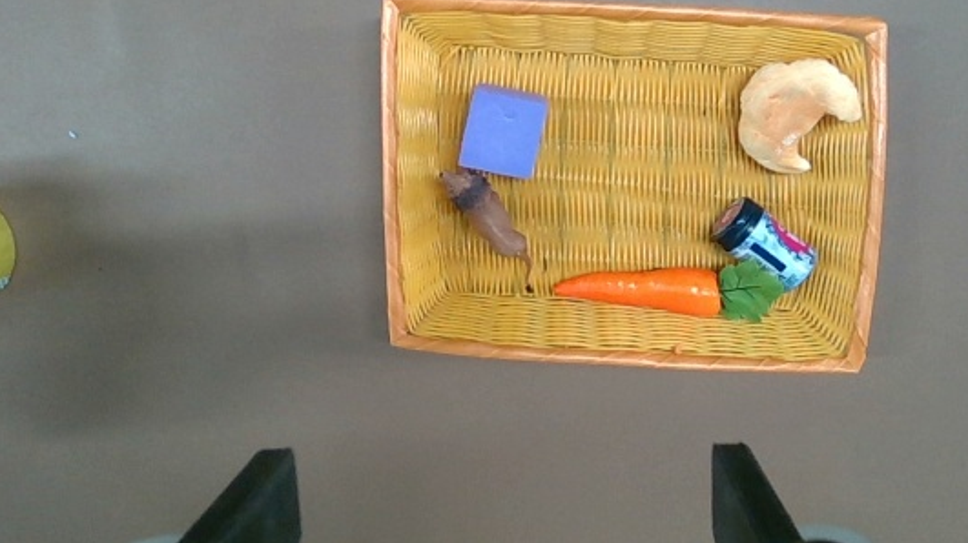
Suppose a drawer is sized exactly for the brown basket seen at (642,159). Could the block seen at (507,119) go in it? yes
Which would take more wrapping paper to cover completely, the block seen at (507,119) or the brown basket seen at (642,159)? the brown basket
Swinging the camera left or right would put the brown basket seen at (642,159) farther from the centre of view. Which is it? left
